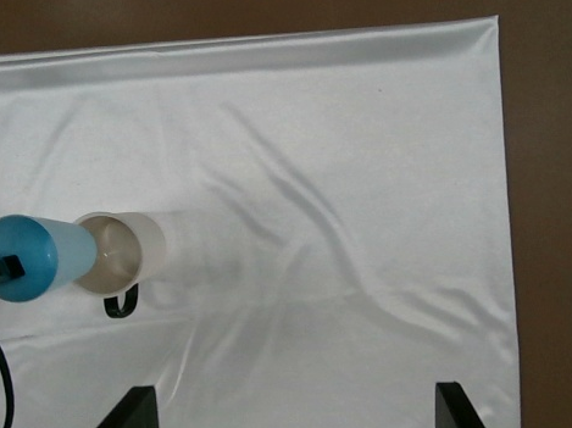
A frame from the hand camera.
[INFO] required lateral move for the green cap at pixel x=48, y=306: not found
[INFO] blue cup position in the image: x=31, y=257
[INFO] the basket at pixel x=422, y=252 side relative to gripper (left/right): not in the image
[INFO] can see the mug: yes
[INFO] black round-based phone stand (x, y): no black round-based phone stand visible
